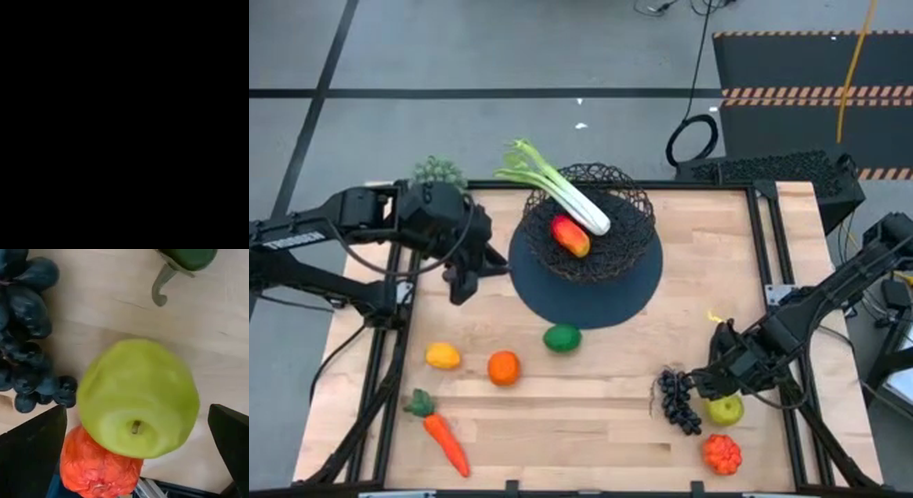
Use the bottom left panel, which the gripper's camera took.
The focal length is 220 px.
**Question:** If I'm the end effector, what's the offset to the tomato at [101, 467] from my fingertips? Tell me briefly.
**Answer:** Estimate: 0.022 m to the left, 0.077 m down and 0.046 m forward.

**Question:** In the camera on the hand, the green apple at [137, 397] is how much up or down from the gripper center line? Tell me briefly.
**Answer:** Jog 0.005 m up.

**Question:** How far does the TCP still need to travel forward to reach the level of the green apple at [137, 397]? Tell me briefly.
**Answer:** The green apple at [137, 397]: 0.007 m.

